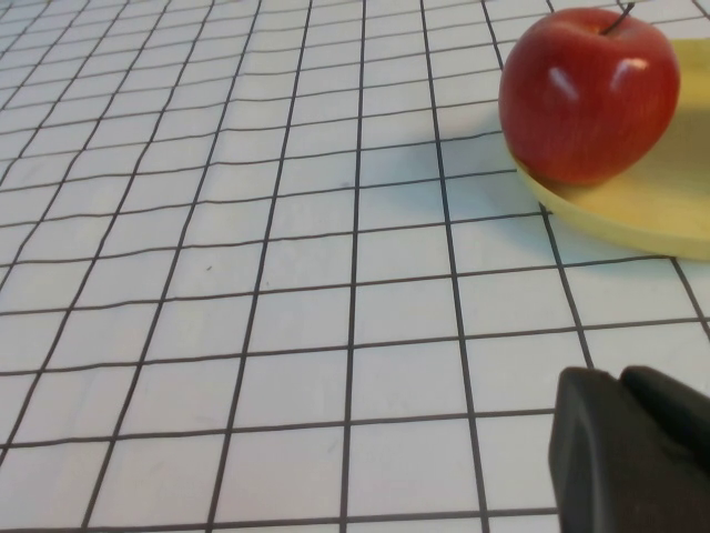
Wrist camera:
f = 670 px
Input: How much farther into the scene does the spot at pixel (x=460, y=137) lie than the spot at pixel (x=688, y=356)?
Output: 13.9 centimeters
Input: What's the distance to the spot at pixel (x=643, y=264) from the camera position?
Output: 29.8 centimeters
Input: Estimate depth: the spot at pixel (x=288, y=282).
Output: 33.0 centimeters
